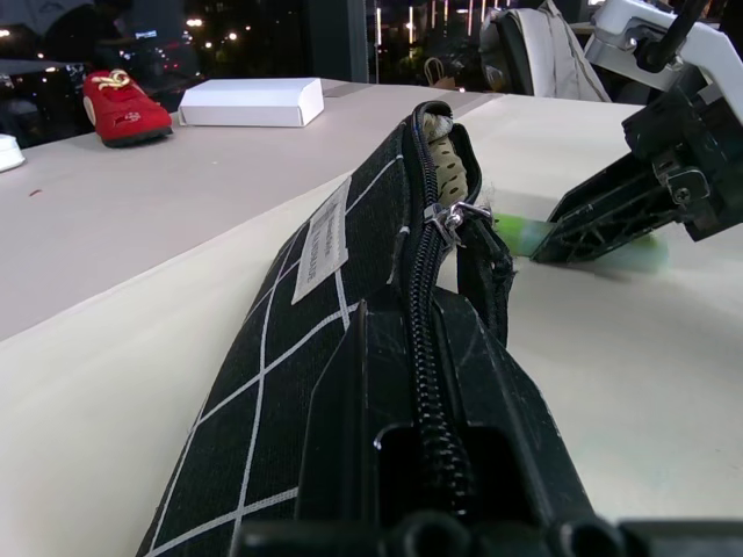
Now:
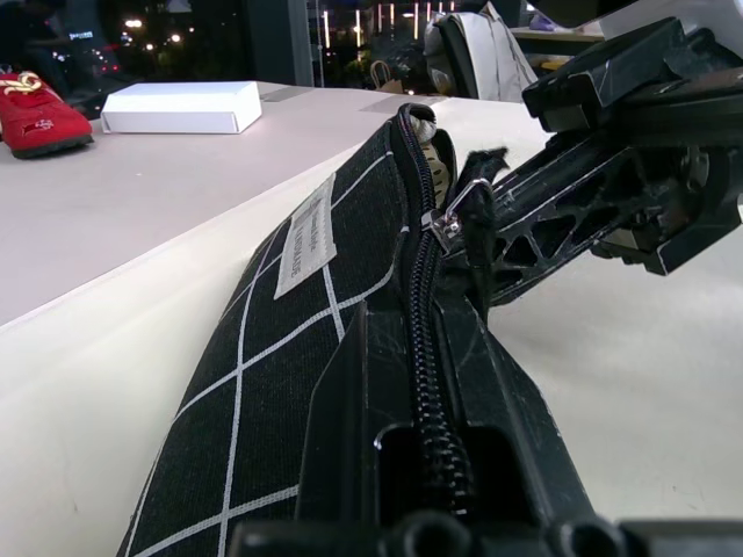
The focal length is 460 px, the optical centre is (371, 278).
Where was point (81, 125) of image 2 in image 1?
[163, 118]
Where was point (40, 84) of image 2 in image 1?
[128, 80]
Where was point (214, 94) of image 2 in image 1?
[281, 90]
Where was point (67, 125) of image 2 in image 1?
[152, 118]
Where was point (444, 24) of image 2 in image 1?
[501, 21]
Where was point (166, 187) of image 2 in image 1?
[242, 175]
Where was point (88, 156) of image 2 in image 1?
[167, 146]
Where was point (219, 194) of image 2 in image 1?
[291, 182]
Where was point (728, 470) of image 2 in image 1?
out of view
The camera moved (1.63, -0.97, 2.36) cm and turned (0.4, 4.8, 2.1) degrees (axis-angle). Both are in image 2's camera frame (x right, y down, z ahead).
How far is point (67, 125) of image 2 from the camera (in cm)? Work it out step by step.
Match in image 1: (152, 118)
Lens distortion: small
Without the rotation = (152, 118) rotated by (-0.4, -4.8, -2.1) degrees = (97, 124)
Parallax in x = 97 - 67 = 30 px
Pixels from centre = 97 - 371 = -274 px
Depth = (focal length * move right - pixels from centre * move ahead) / parallax = (460 * 1.63 - (-274) * 2.36) / 30 = (749.8 - (-646.64)) / 30 = 1396.44 / 30 = 46.5 cm
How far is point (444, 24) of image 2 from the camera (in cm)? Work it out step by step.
Match in image 1: (501, 21)
Lens distortion: small
Without the rotation = (501, 21) rotated by (-0.4, -4.8, -2.1) degrees = (451, 26)
Parallax in x = 451 - 444 = 7 px, too small to triangulate
Depth: about 100.7 cm
